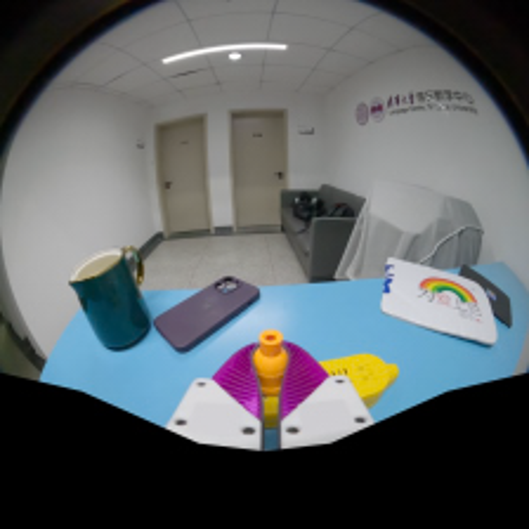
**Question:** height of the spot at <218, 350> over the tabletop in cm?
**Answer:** Its height is 0.0 cm.

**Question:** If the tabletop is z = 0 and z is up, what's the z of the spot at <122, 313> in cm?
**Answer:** Its height is 5.6 cm.

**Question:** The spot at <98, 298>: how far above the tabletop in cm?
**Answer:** It's 8.7 cm up.

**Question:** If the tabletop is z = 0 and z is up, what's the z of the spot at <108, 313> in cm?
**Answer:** It's 6.5 cm up.

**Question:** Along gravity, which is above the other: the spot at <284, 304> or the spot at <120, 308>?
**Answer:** It's the spot at <120, 308>.

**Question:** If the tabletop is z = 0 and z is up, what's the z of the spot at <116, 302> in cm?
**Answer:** It's 7.2 cm up.

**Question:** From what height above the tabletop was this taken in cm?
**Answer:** The camera is at 20.1 cm.

